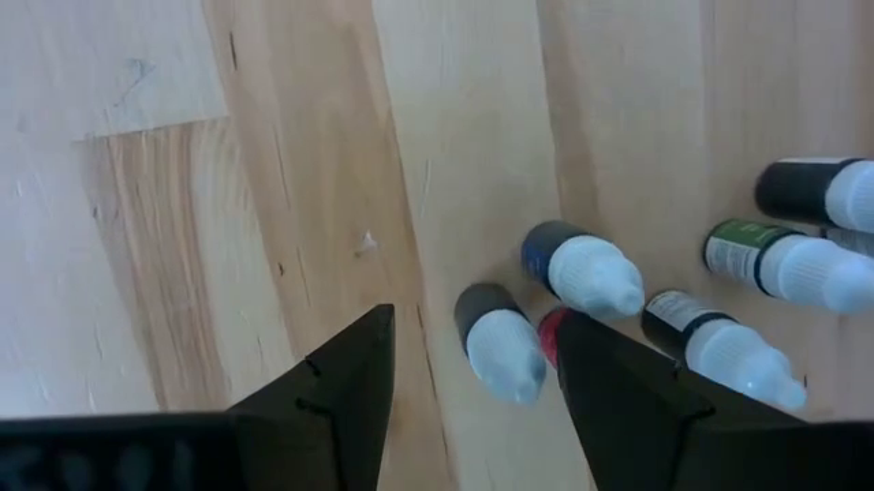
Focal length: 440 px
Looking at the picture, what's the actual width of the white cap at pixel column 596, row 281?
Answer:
Maybe 2.2 centimetres.
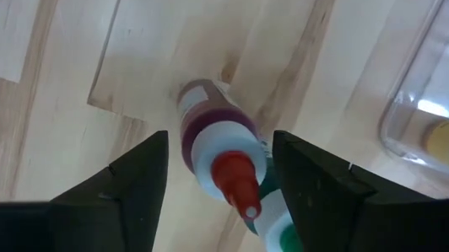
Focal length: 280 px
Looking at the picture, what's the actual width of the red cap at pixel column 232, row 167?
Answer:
Maybe 1.1 centimetres.
